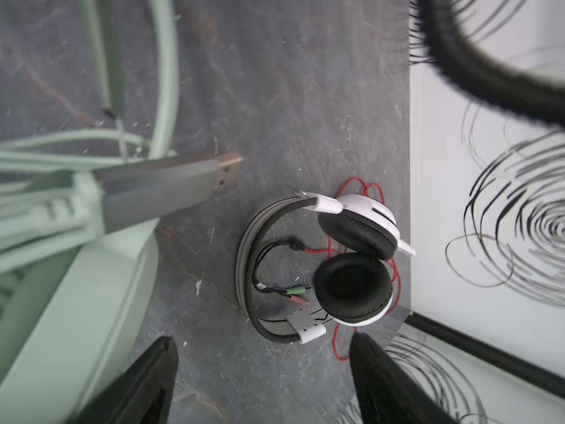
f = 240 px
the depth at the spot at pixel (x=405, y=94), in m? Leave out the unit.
0.492
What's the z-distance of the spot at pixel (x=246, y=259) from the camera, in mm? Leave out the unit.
244
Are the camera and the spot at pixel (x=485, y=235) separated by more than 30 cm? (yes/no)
Yes
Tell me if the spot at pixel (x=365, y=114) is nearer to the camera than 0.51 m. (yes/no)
Yes
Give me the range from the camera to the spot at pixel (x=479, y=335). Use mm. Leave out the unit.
628
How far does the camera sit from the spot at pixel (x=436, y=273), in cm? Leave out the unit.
64.6
